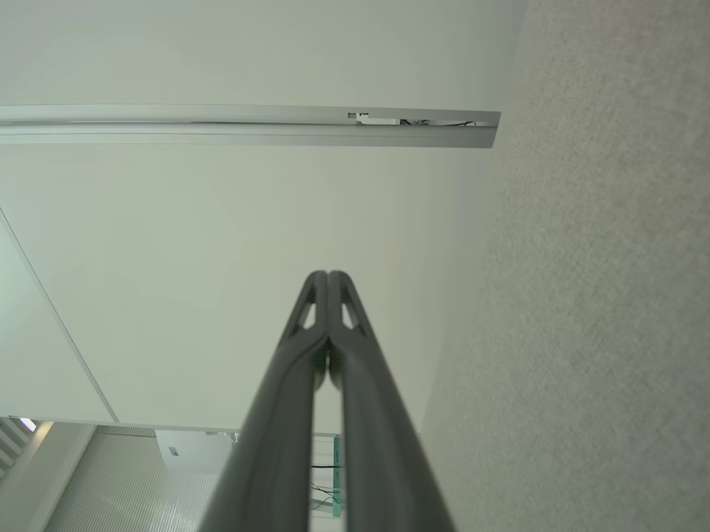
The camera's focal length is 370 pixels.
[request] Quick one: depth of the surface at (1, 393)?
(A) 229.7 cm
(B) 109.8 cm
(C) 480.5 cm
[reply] (B)
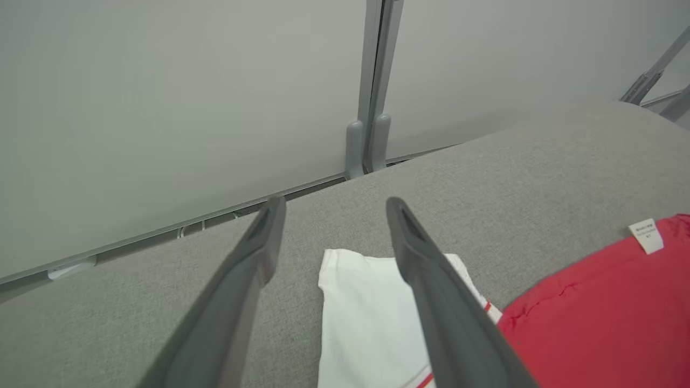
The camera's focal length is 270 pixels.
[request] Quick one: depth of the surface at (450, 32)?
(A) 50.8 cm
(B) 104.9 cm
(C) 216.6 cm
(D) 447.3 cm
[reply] (A)
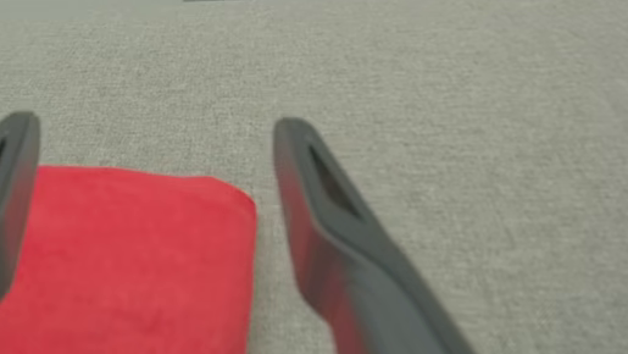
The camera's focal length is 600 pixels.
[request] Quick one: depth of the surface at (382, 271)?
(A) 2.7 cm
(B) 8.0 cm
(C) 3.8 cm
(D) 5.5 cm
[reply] (B)
